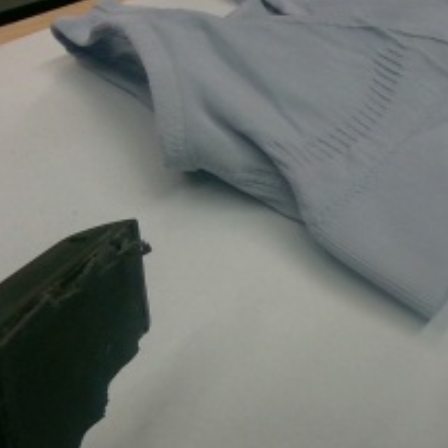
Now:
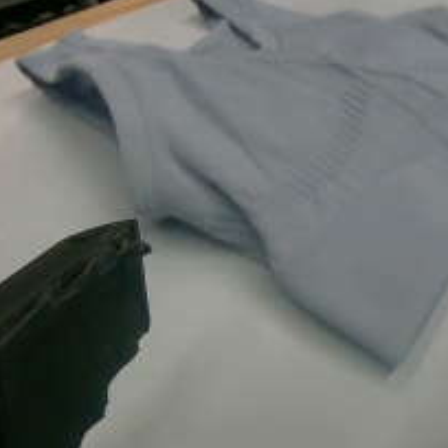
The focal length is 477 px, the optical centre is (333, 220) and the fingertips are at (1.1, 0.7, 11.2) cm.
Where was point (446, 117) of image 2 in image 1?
out of view
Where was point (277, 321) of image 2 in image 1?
[307, 273]
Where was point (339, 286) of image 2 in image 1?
[372, 238]
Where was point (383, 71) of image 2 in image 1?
[418, 34]
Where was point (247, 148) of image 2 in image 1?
[278, 104]
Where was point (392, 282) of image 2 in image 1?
[426, 237]
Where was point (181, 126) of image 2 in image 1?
[213, 79]
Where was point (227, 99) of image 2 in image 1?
[259, 57]
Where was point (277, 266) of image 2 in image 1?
[309, 216]
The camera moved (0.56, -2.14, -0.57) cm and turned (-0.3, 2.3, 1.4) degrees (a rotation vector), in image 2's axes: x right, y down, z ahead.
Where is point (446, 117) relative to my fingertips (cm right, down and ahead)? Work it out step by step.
Same point in image 1: out of view, so can't triangulate
Depth by eye ≈ 28.1 cm
Right of the camera = (x − centre x) × depth / focal length = (446 − 333) × 28.1 / 477 = 6.7 cm
Down from the camera = (y − centre y) × depth / focal length = (117 − 220) × 28.1 / 477 = -6.1 cm
Offset = (right, down, depth) − fingertips = (6.7, -6.1, 28.1) − (1.1, 0.7, 11.2) = (5.6, -6.8, 16.9) cm
Between the fingers? no
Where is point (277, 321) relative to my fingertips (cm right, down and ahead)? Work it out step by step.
Same point in image 1: (307, 273)
Lens distortion: small
With the camera's turn undone = (307, 273) rotated by (0.3, -2.3, -1.4) degrees = (289, 271)
Parallax in y = 271 − 321 = -50 px
Pixels from centre = 271 − 220 = 51 px
Depth = (focal length × move down − pixels from centre × move ahead) / parallax = (477 × (-2.14) − 51 × (-0.57)) / (-50) = (-1020.78 − (-29.07)) / (-50) = -991.71 / (-50) = 19.8 cm
Right of the camera = (x − centre x) × depth / focal length = (277 − 333) × 19.8 / 477 = -2.3 cm
Down from the camera = (y − centre y) × depth / focal length = (321 − 220) × 19.8 / 477 = 4.2 cm
Offset = (right, down, depth) − fingertips = (-2.3, 4.2, 19.8) − (1.1, 0.7, 11.2) = (-3.4, 3.5, 8.6) cm
Between the fingers? no
